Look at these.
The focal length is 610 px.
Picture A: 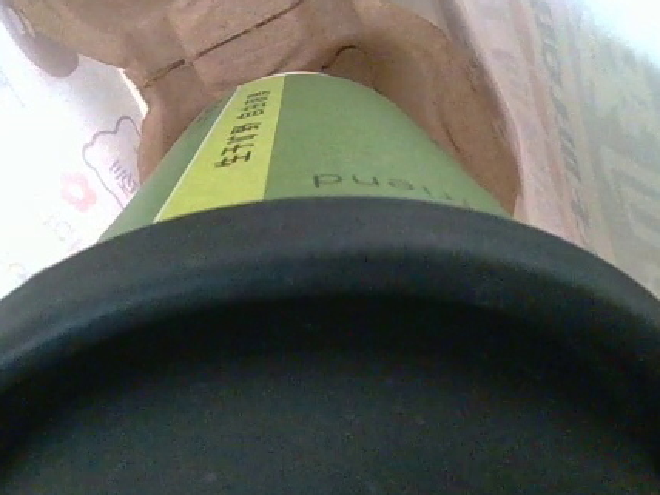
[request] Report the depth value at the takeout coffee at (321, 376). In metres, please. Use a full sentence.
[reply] From the viewpoint of this photo, the takeout coffee at (321, 376) is 0.052 metres away.
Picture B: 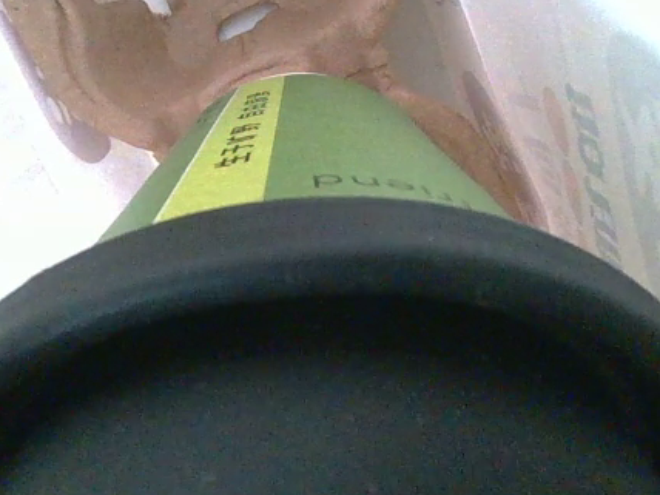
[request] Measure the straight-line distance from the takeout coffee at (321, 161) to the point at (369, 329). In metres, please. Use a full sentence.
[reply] Going straight from the takeout coffee at (321, 161) to the point at (369, 329) covers 0.031 metres.
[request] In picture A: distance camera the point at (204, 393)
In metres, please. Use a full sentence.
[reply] The range from the camera to the point at (204, 393) is 0.052 metres.
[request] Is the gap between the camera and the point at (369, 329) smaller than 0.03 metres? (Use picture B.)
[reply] no
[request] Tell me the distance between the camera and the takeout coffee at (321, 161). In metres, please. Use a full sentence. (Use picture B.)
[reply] The depth of the takeout coffee at (321, 161) is 0.082 metres.
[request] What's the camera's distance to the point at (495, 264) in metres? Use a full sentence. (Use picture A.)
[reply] The camera's distance to the point at (495, 264) comes out to 0.052 metres.
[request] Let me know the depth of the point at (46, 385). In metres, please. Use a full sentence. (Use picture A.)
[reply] The camera's distance to the point at (46, 385) comes out to 0.059 metres.
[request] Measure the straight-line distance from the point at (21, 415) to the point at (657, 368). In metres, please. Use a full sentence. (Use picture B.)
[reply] The distance of the point at (21, 415) from the point at (657, 368) is about 0.066 metres.
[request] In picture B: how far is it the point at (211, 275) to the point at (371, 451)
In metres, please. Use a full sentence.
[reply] Between the point at (211, 275) and the point at (371, 451), the distance is 0.020 metres.
